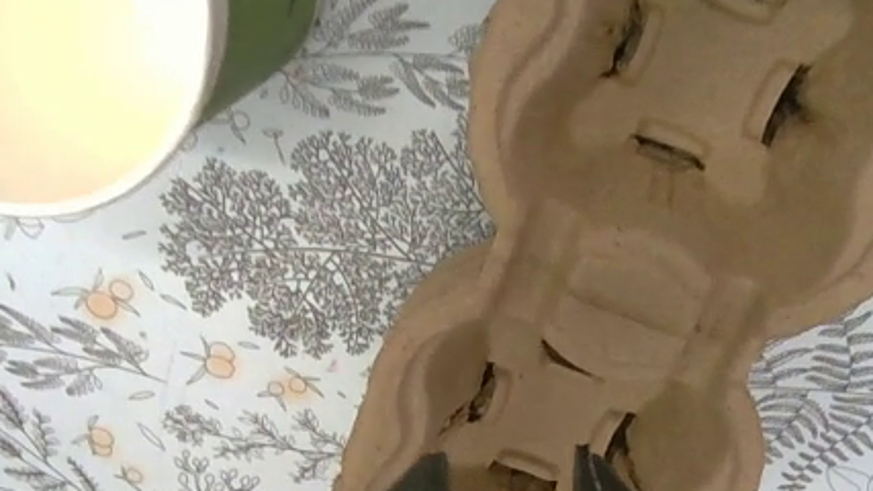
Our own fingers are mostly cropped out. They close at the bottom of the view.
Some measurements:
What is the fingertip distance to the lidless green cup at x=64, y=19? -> approximately 11.6 cm
